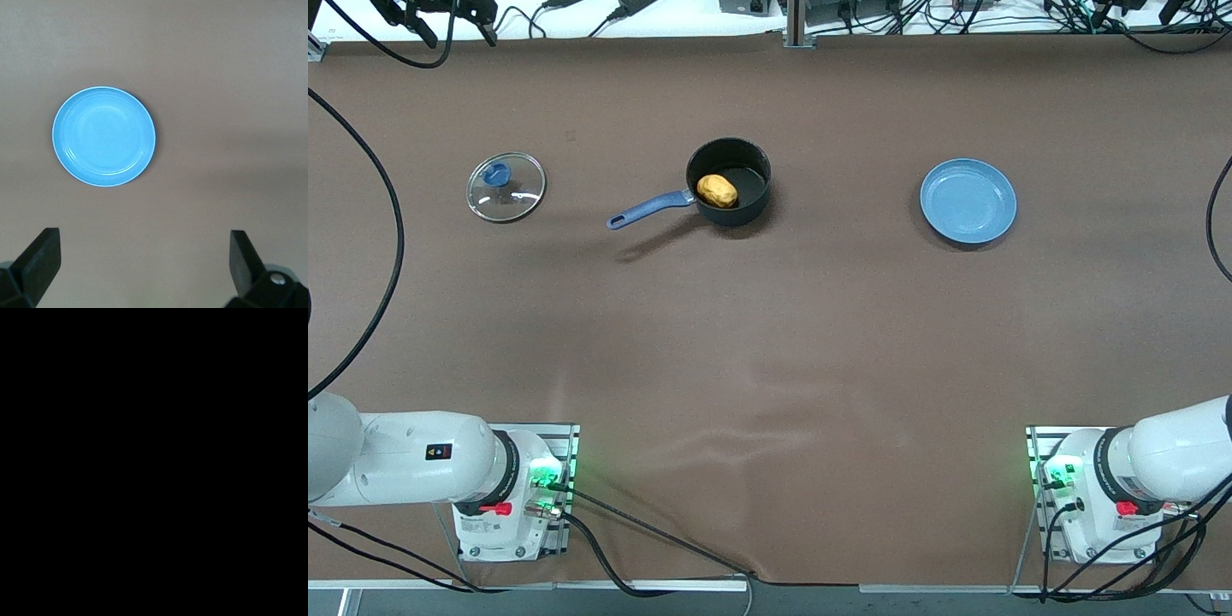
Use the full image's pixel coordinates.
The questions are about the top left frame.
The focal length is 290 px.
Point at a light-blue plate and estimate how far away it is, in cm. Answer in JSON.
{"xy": [104, 136], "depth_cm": 57.3}
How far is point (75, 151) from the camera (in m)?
0.577
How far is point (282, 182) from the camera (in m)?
0.598
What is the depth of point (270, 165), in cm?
59.1
